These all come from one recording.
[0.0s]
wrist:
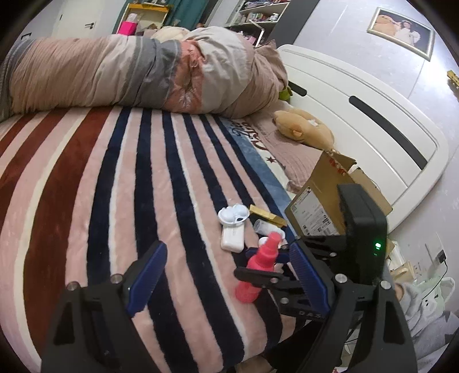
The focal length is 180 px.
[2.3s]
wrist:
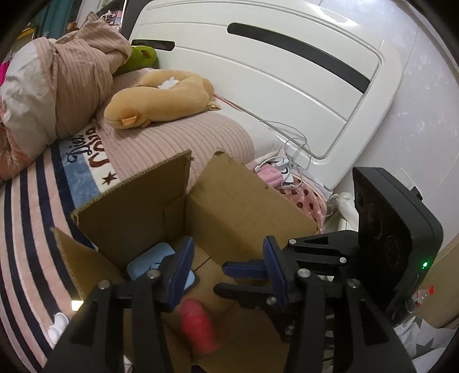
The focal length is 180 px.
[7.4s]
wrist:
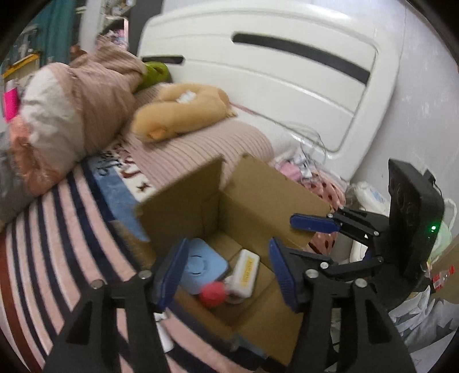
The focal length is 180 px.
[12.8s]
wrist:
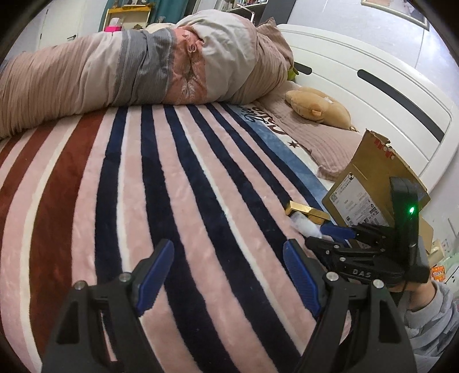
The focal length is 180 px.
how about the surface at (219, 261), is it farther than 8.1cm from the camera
Yes.

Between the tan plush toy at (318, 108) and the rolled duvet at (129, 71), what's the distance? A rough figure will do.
55cm.

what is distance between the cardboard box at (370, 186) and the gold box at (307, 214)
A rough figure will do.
12cm.

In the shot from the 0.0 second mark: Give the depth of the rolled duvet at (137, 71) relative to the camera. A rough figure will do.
36cm.

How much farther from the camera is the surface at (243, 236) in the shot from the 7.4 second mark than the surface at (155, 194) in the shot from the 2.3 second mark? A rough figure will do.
12cm.

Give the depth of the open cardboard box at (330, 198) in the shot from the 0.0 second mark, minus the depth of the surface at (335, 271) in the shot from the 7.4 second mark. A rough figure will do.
16cm.

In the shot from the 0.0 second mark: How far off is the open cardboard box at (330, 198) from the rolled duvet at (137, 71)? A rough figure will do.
57cm.

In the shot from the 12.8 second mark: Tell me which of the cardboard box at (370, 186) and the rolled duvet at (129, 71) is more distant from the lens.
The rolled duvet.

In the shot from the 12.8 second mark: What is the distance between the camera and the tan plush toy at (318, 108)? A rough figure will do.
45cm.

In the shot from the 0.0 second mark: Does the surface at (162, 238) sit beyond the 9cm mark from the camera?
Yes.

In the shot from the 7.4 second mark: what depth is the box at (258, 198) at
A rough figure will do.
25cm.

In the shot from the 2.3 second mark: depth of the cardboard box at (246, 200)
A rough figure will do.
20cm.

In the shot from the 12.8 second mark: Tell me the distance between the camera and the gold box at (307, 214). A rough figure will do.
27cm.

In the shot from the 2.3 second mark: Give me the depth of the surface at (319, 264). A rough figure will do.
13cm.

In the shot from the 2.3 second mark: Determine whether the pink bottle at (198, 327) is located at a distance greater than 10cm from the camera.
Yes.

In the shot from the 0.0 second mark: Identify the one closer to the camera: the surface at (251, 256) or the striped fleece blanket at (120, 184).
The surface at (251, 256).

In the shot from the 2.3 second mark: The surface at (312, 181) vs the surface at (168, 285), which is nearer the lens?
The surface at (168, 285).

